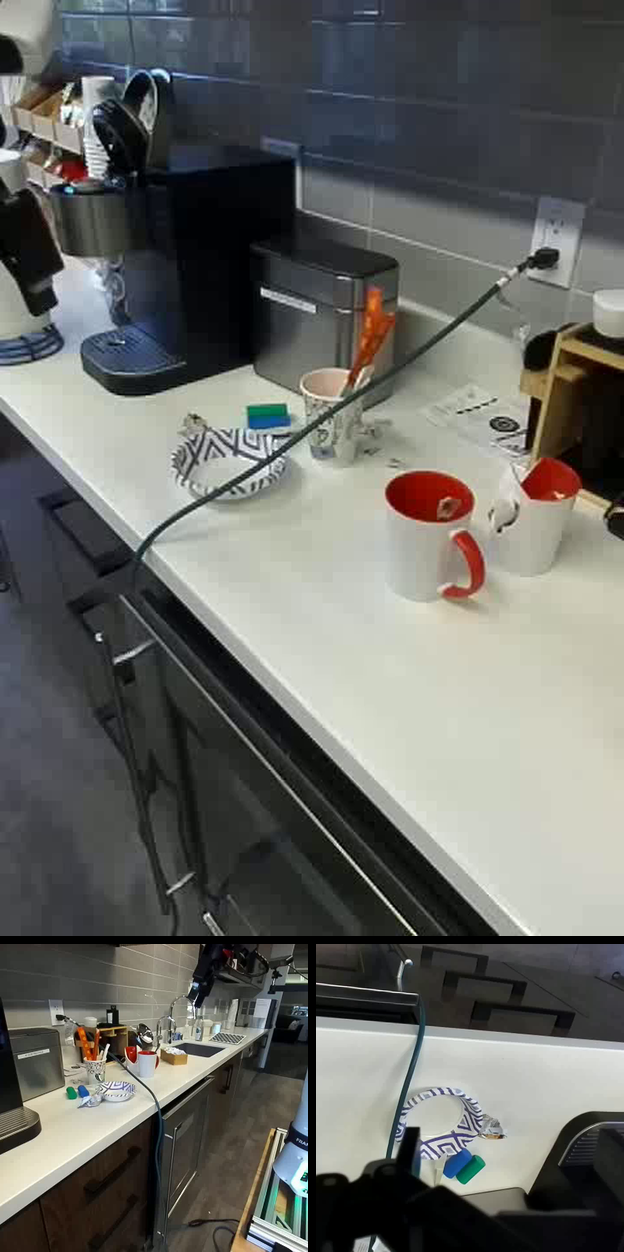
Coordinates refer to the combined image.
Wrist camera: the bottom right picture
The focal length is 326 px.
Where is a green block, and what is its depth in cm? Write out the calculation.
Location: (470, 1169)
Edges: (458, 1181), (481, 1158)
Span in pixels = √((481 − 458)² + (1181 − 1158)²) = 33 px
Physical span ≈ 6.8 cm
Depth = focal length × physical span ÷ span in pixels = 326 × 6.8 ÷ 33 = 67.2 cm
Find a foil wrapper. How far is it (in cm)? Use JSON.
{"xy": [492, 1128], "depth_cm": 59.7}
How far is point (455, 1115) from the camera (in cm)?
58.3
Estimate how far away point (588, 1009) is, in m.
0.849
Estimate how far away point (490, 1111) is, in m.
0.600
